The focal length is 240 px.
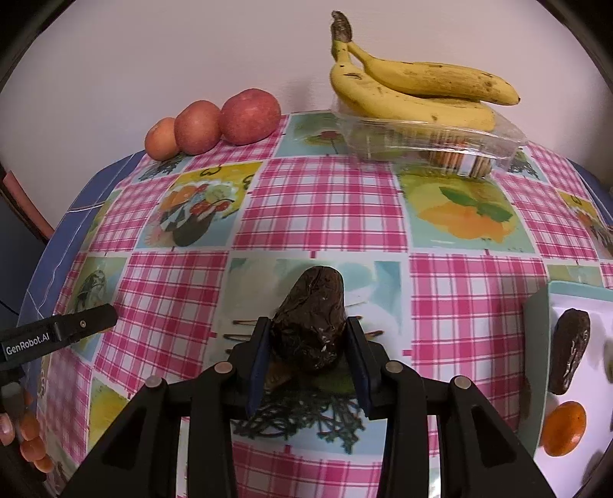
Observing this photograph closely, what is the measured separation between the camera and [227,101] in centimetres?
22.9

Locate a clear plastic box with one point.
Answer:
(433, 144)

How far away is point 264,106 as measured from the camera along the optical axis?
0.226 m

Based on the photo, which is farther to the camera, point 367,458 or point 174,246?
point 174,246

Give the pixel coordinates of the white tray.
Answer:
[582,396]

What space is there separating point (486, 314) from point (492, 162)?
149mm

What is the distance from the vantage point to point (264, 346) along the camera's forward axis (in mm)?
94

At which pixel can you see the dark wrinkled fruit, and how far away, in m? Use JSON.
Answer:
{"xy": [312, 320], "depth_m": 0.103}

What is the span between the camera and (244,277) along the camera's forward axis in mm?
153

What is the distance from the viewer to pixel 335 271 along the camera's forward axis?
0.126 meters

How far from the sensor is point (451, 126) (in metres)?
0.134

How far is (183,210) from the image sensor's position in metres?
0.203

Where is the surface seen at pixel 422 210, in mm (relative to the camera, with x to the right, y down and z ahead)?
(87, -39, 156)

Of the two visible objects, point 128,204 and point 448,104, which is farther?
point 128,204

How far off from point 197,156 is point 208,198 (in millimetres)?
125

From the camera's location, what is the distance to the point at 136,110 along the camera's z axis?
0.293 m

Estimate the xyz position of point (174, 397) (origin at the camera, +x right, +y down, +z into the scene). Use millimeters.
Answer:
(-45, 46, 62)

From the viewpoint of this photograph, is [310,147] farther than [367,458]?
Yes

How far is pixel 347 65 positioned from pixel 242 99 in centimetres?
14.0

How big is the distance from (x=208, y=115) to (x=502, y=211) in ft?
1.123
